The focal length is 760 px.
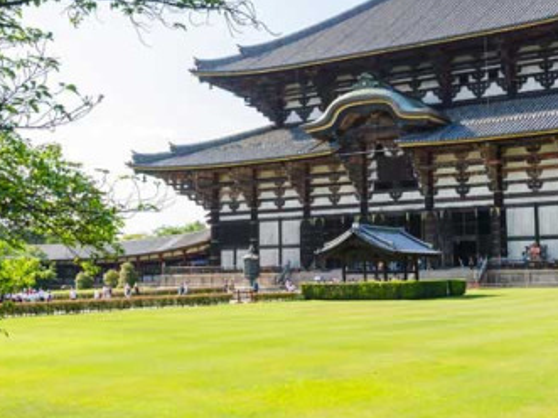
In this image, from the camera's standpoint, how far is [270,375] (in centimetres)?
1164

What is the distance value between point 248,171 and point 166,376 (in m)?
35.7

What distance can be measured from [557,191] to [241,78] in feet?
72.7

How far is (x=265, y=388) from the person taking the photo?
1058cm

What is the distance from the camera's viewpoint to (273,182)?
154 feet

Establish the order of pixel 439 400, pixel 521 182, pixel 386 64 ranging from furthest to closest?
pixel 386 64
pixel 521 182
pixel 439 400

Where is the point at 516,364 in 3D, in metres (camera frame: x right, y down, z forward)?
(3.77, 2.47, 12.09)

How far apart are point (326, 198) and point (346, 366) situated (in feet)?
110

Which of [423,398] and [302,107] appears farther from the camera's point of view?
[302,107]

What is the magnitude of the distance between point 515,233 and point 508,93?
812cm

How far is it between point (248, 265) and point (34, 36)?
34.3 m

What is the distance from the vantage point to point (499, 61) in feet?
138

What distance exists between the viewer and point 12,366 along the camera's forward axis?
13384 millimetres

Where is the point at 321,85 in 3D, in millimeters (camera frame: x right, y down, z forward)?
(2693, -7914, 48200)

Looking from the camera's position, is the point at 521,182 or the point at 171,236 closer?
the point at 521,182

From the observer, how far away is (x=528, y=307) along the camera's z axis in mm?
23151

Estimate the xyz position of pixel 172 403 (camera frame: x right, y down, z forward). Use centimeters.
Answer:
(-136, 249, 981)

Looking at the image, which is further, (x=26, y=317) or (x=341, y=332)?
(x=26, y=317)

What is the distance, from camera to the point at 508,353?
44.0 ft

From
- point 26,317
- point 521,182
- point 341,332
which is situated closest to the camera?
point 341,332

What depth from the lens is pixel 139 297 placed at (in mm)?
34060

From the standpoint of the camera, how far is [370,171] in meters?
43.8

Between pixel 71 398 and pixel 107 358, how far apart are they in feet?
13.2
